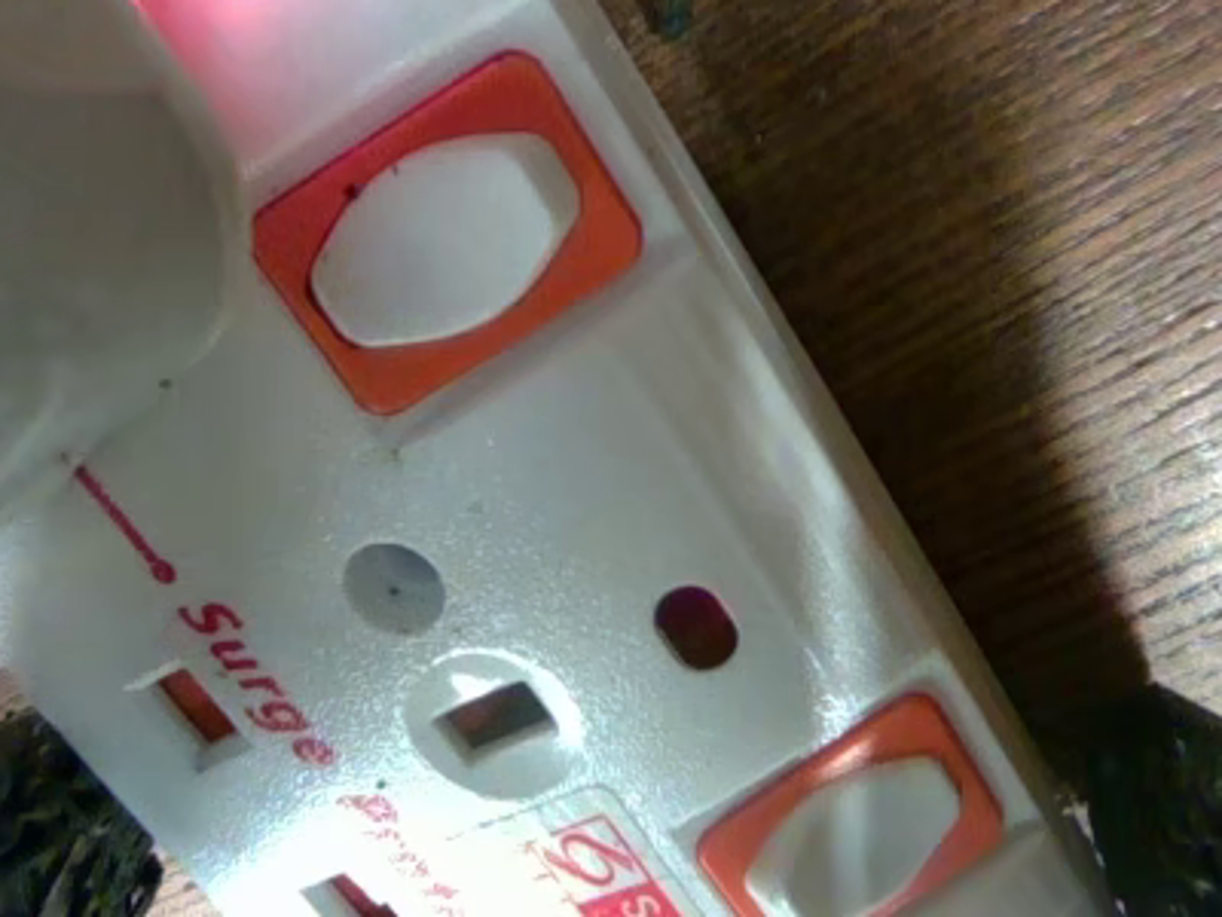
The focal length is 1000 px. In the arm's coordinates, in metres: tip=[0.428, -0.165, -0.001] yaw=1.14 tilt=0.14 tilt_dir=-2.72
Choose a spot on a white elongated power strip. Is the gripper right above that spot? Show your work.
White elongated power strip: pixel (475, 622)
Going straight down, the gripper lands at: (636, 728)
Gap right in the picture ≈ -0.009 m
Gap up in the picture ≈ 0.024 m
Picture right, in the arm's axes = (cos(yaw), sin(yaw)) = (cos(1.14), sin(1.14)) = (0.418, 0.909)
Picture up, in the arm's axes = (-sin(yaw), cos(yaw)) = (-0.909, 0.418)
Move = gap right * picture right + gap up * picture up = -0.009 * (0.418, 0.909) + 0.024 * (-0.909, 0.418) = (-0.026, 0.002) m
Goal = tip + move = (0.428, -0.165) + (-0.026, 0.002) = (0.402, -0.163) m
Distance to move = sqrt((-0.026)^2 + 0.002^2) = 0.026 m
Lined up (within 0.02 m)? 0.026 >= 0.02, so no
